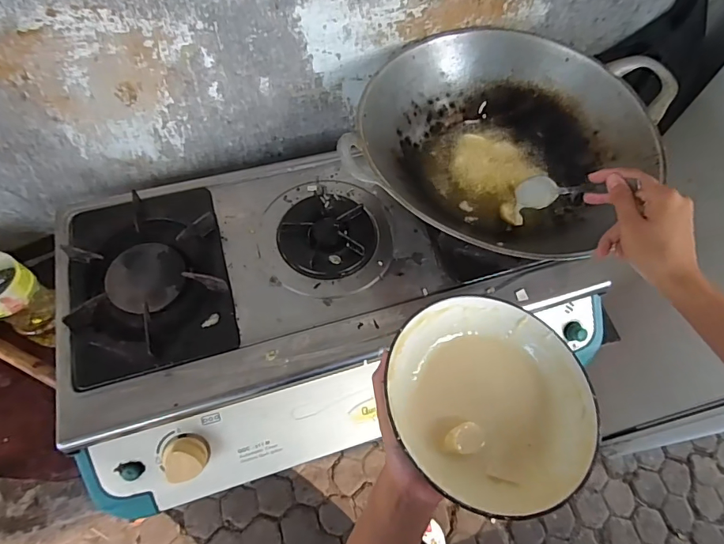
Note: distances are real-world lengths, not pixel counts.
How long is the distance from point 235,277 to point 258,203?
0.123 m

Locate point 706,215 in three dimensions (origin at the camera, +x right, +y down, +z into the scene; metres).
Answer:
(0.644, -0.106, 0.835)

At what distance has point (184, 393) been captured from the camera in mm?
532

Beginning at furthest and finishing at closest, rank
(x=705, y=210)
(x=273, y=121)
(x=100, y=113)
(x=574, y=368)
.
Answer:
1. (x=705, y=210)
2. (x=273, y=121)
3. (x=100, y=113)
4. (x=574, y=368)

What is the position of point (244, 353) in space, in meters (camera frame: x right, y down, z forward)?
(-0.145, 0.101, 0.552)

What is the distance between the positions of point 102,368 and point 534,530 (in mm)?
1235

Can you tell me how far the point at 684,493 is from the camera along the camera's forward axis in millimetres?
1338

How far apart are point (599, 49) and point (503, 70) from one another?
0.236 metres

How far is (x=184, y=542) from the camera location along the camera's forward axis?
3.916ft

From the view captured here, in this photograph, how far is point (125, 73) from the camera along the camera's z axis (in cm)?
56.9

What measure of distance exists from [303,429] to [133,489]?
0.212m

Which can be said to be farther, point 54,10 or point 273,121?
point 273,121

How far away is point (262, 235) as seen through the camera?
2.079 ft

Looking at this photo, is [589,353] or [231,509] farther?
[231,509]

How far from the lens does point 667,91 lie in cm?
57.0

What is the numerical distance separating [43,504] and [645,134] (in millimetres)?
1546

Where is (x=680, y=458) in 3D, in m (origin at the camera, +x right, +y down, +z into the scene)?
(0.994, 0.581, 1.394)

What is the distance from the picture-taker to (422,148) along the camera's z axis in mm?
641

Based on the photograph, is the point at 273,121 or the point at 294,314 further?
the point at 273,121

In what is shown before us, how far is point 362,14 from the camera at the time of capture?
586mm

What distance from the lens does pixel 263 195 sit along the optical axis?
66.2 cm

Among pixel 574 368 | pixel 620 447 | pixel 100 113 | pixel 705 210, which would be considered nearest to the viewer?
pixel 574 368

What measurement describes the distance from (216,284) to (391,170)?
26.6 cm
